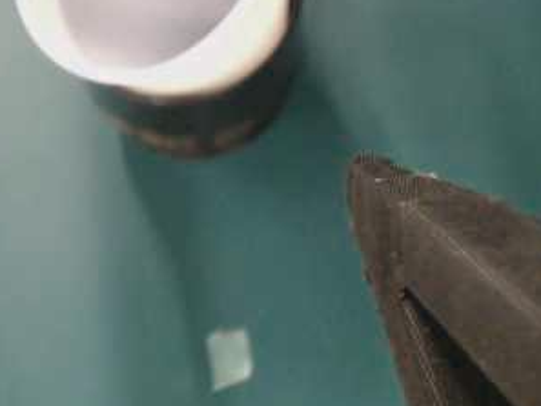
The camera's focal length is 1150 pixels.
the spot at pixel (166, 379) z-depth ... 35.6 cm
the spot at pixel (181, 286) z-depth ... 36.4 cm
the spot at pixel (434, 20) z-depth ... 38.7 cm
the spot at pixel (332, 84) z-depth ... 38.2 cm
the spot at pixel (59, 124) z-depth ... 38.1 cm
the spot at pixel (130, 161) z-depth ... 37.6 cm
